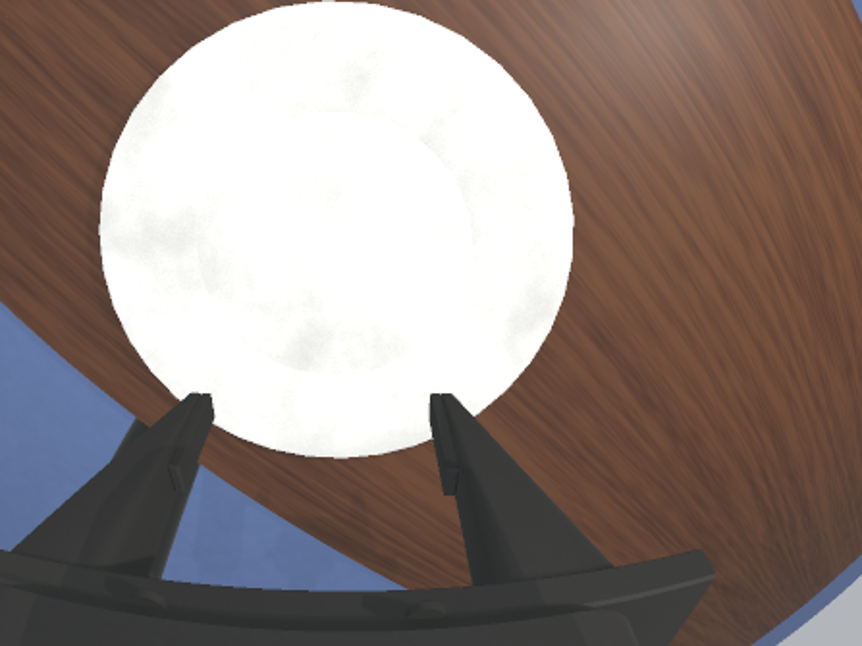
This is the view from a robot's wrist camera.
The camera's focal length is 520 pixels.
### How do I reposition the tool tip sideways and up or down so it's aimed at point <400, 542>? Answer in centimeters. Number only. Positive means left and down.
(-3.5, 24.6)

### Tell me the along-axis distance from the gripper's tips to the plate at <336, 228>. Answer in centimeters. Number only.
16.5

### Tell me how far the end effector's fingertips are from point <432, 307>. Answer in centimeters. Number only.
17.9

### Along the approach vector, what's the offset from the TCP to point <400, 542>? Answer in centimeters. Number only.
17.0

